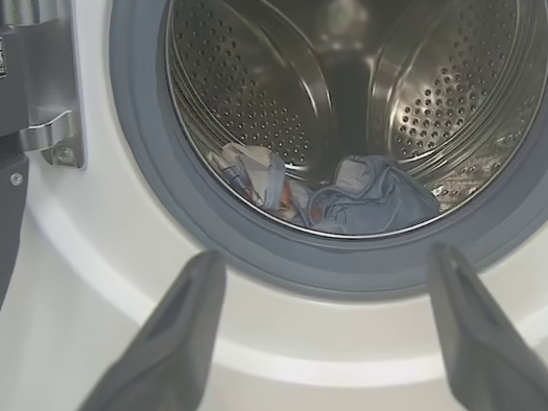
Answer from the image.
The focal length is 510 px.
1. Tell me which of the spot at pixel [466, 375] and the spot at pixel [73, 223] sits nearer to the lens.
spot at pixel [466, 375]
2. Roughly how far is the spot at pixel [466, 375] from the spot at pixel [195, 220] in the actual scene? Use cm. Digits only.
31.1
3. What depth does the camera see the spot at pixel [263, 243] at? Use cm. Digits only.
39.5
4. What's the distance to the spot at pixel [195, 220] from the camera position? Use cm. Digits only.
37.2
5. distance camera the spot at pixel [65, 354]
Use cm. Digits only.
42.3
